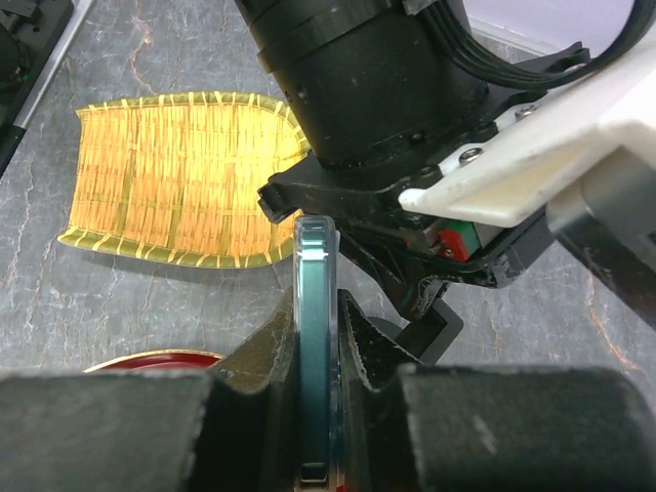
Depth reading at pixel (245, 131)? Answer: 387 millimetres.
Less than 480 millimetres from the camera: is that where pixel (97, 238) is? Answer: Yes.
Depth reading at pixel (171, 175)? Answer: 371 millimetres.
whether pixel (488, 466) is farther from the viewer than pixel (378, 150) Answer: No.
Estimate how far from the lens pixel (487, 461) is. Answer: 30 millimetres.
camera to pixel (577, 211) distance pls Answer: 61 millimetres.
